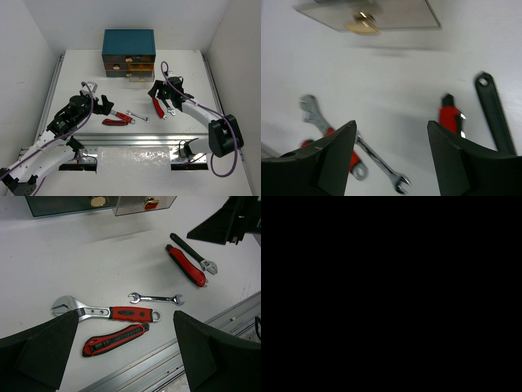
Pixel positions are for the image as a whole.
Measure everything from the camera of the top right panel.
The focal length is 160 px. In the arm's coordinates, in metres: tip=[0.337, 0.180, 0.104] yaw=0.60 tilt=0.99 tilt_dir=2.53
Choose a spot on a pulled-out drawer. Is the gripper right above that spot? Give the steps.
Pulled-out drawer: pixel (367, 14)
Where the gripper would land: (427, 117)
Error right in the image ≈ -0.028 m
Error up in the image ≈ 0.112 m
Image right, in the arm's axes = (cos(yaw), sin(yaw)) = (cos(0.60), sin(0.60)) = (0.825, 0.565)
Image up, in the arm's axes = (-sin(yaw), cos(yaw)) = (-0.565, 0.825)
Move = error right × image right + error up × image up = -0.028 × (0.825, 0.565) + 0.112 × (-0.565, 0.825) = (-0.086, 0.077) m
Goal = tip + move = (0.337, 0.180) + (-0.086, 0.077) = (0.251, 0.257) m
Length of the move = √((-0.086)² + 0.077²) = 0.115 m
Lined up (within 0.02 m)? 0.115 ≥ 0.02, so no
